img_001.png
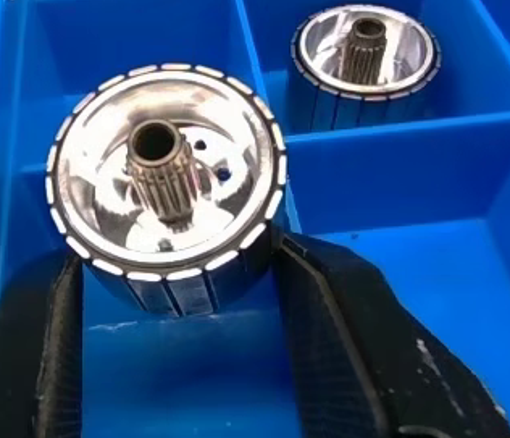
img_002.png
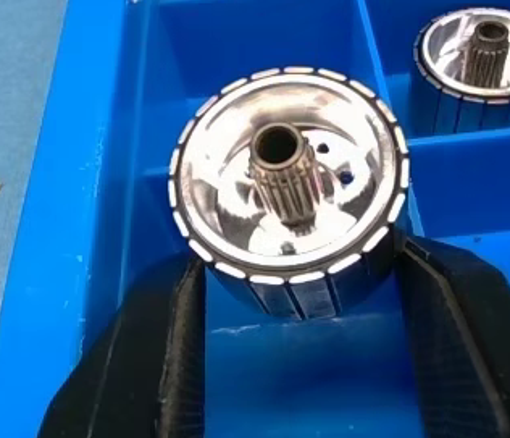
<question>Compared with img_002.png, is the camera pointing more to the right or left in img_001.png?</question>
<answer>right</answer>
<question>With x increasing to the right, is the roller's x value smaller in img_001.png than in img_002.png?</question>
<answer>yes</answer>
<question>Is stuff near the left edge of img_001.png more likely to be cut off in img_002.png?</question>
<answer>no</answer>
